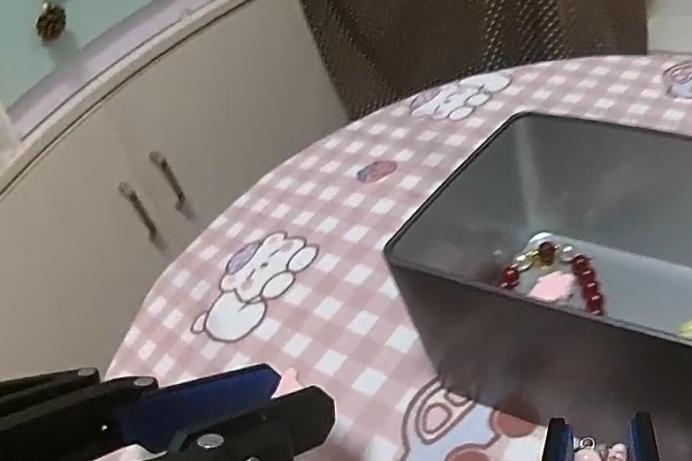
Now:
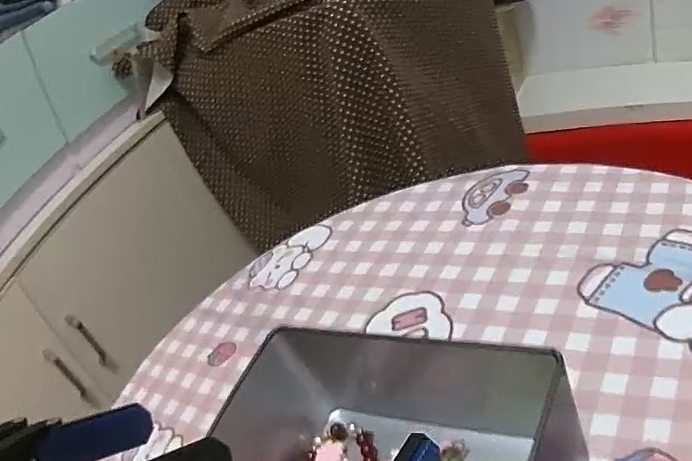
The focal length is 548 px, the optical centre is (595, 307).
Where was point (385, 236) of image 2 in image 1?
[579, 91]
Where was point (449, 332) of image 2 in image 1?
hidden
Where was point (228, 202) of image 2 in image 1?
[338, 74]
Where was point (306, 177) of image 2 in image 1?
[431, 58]
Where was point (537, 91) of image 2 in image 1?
[664, 29]
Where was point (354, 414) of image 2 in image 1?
[566, 239]
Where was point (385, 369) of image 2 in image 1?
[651, 178]
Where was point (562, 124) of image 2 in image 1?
hidden
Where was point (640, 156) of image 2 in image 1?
out of view
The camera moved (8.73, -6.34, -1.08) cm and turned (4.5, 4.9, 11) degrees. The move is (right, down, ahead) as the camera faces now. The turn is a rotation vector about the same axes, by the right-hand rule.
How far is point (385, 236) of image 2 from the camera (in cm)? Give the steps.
Same point in image 1: (579, 91)
Lens distortion: too large to triangulate
Estimated depth: about 38.6 cm
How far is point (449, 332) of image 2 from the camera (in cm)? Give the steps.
Same point in image 1: hidden, so can't triangulate
Estimated depth: about 30.4 cm
